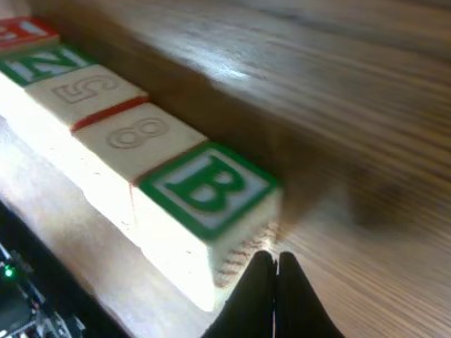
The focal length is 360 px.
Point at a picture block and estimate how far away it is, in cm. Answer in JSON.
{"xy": [207, 198], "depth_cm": 9.4}
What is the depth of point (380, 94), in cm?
7.3
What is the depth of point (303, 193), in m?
0.099
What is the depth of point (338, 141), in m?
0.084
